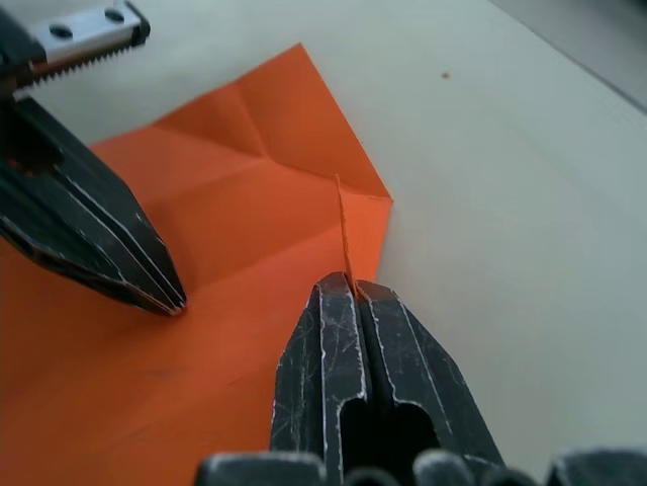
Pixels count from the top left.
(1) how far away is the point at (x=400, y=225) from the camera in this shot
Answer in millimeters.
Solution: The depth is 145 mm.
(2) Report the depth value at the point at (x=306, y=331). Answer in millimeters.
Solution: Close to 71 mm.
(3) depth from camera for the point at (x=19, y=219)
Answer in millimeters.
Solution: Roughly 99 mm from the viewpoint.
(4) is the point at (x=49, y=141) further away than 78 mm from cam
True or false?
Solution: True.
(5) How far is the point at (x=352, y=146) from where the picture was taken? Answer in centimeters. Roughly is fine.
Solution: About 16 cm.
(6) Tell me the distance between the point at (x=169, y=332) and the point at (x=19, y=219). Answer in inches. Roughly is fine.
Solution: Straight line: 2 in.
